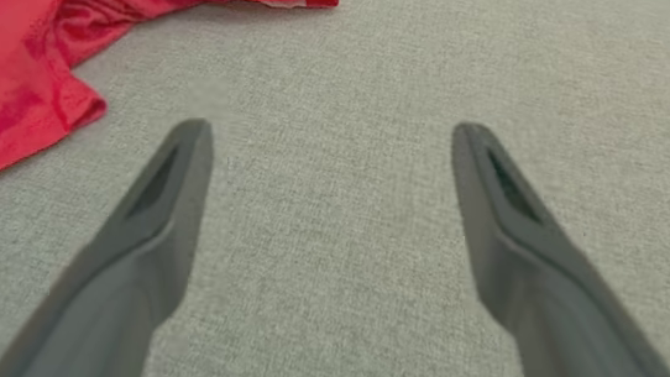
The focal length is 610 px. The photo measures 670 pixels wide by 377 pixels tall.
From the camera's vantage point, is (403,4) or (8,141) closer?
(8,141)

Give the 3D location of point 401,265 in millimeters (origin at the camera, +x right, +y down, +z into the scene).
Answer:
(24, 28, 230)

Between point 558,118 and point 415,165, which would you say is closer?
point 415,165

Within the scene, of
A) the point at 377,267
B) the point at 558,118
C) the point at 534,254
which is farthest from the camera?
the point at 558,118

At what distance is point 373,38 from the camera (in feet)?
1.098

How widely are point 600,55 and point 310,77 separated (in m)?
0.179

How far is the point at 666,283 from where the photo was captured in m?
0.237

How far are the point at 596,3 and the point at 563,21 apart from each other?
57 mm

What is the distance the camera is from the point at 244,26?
330mm

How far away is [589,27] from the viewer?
0.384m

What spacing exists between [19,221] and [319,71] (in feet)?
0.517

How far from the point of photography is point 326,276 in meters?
0.222

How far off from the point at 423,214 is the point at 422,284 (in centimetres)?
3.2

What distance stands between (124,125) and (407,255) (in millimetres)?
134

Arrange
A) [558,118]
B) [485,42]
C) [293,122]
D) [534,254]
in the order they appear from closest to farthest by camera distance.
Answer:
1. [534,254]
2. [293,122]
3. [558,118]
4. [485,42]

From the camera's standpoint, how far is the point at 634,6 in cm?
42.8

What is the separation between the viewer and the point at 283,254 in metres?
0.226

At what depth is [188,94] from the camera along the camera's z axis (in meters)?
0.279

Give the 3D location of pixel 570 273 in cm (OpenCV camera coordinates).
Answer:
(2.9, 1.0, 7.7)

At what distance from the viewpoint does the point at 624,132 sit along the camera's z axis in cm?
29.9

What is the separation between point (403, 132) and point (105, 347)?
0.722ft

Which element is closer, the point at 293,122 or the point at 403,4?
the point at 293,122

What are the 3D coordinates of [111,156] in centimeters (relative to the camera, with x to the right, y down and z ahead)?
(-9.3, -1.3, 24.7)
